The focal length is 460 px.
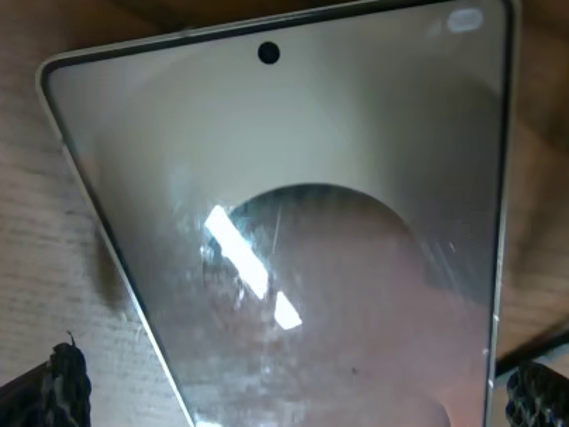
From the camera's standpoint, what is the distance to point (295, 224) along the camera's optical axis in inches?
3.60

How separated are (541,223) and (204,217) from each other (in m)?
0.07

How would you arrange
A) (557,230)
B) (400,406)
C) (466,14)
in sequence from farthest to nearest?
(400,406) > (557,230) > (466,14)

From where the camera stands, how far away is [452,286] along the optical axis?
101mm

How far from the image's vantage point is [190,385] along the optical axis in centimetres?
11.6

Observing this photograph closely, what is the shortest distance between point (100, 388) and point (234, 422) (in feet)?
0.12

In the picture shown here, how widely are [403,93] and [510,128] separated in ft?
0.07

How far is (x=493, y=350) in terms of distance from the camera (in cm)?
11.2

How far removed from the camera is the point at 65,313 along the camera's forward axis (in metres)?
0.11

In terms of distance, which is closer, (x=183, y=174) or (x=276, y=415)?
(x=183, y=174)

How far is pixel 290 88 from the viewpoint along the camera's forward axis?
0.258 ft

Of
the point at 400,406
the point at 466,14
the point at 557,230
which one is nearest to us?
the point at 466,14

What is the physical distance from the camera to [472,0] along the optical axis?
7.3 centimetres

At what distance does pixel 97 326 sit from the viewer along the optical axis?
0.11m

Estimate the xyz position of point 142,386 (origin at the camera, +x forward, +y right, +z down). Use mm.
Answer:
(122, -37, 46)

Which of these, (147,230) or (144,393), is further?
(144,393)

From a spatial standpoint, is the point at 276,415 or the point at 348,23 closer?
the point at 348,23

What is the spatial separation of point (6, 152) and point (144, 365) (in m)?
0.06

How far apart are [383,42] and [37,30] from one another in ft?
0.19

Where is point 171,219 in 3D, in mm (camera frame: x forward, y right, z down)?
(91, -22, 1)

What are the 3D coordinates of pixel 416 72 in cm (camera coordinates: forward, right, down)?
(7.9, 2.3, -2.4)

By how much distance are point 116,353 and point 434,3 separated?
0.10 meters

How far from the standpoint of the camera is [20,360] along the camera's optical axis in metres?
0.12
